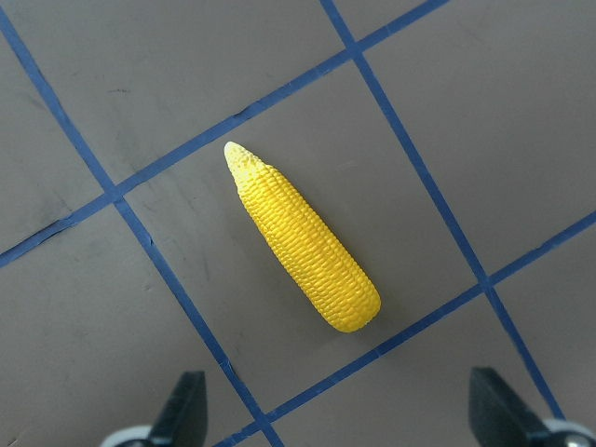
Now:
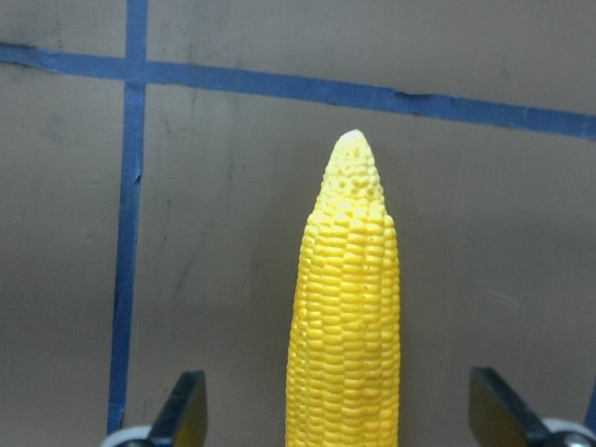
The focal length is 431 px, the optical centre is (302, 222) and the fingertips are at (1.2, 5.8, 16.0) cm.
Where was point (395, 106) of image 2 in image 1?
[238, 122]
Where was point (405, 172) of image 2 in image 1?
[264, 144]
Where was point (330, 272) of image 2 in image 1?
[261, 201]
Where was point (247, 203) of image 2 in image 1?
[208, 211]
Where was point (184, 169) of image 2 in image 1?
[169, 220]
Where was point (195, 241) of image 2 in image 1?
[199, 248]
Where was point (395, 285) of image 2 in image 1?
[291, 188]
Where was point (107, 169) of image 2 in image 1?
[133, 248]
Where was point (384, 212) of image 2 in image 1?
[264, 164]
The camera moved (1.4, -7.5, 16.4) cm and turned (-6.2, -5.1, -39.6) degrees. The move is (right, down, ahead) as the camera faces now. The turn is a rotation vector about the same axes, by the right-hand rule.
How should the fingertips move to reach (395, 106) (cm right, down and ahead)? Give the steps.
Match in image 1: (238, 122)
Lens distortion: small
Corrected for the turn = (238, 122) rotated by (6.2, 5.1, 39.6) degrees = (369, 69)
Disparity in y = 69 - 106 = -37 px
Pixels from centre = 69 - 222 = -153 px
Depth = (focal length * move down - pixels from centre * move ahead) / disparity = (431 * (-7.5) - (-153) * 16.4) / (-37) = (-3232.5 - (-2509.2)) / (-37) = -723.3 / (-37) = 19.5 cm
Right of the camera = (x - centre x) * depth / focal length = (395 - 302) * 19.5 / 431 = 4.2 cm
Down from the camera = (y - centre y) * depth / focal length = (106 - 222) * 19.5 / 431 = -5.2 cm
From the fingertips = (right, down, depth) - fingertips = (4.2, -5.2, 19.5) - (1.2, 5.8, 16.0) = (3.0, -11.0, 3.5) cm
Would the fingertips close on that exact spot? no
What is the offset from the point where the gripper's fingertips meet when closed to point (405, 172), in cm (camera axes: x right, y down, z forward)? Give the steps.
Match in image 1: (264, 144)
Lens distortion: small
Corrected for the turn = (264, 144) rotated by (6.2, 5.1, 39.6) degrees = (375, 104)
Disparity in y = 104 - 172 = -68 px
Pixels from centre = 104 - 222 = -118 px
Depth = (focal length * move down - pixels from centre * move ahead) / disparity = (431 * (-7.5) - (-118) * 16.4) / (-68) = (-3232.5 - (-1935.2)) / (-68) = -1297.3 / (-68) = 19.1 cm
Right of the camera = (x - centre x) * depth / focal length = (405 - 302) * 19.1 / 431 = 4.6 cm
Down from the camera = (y - centre y) * depth / focal length = (172 - 222) * 19.1 / 431 = -2.2 cm
From the fingertips = (right, down, depth) - fingertips = (4.6, -2.2, 19.1) - (1.2, 5.8, 16.0) = (3.4, -8.0, 3.1) cm
Would the fingertips close on that exact spot? no
